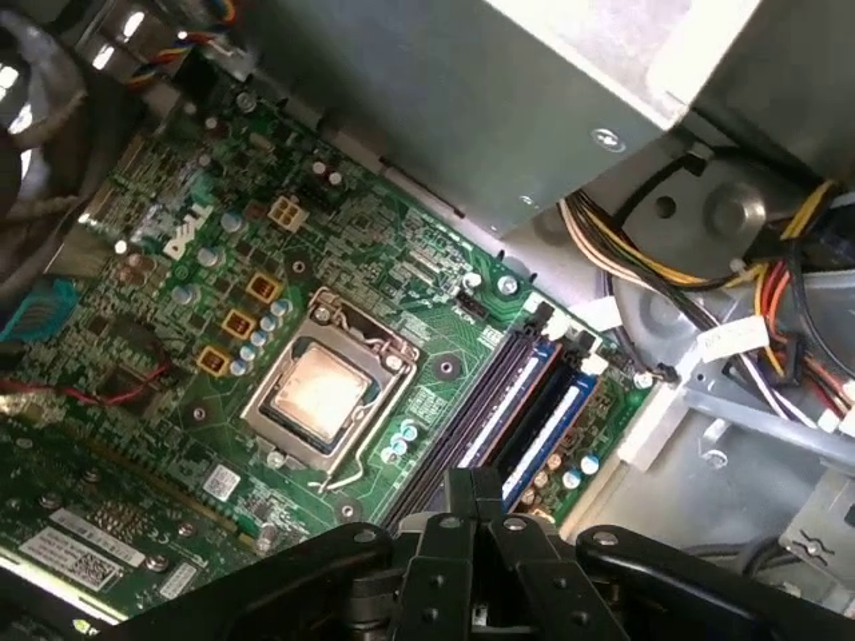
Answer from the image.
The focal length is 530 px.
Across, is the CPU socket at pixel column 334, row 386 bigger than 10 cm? No.
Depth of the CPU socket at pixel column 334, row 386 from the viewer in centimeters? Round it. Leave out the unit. 22
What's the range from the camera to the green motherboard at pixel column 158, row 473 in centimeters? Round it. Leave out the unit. 22
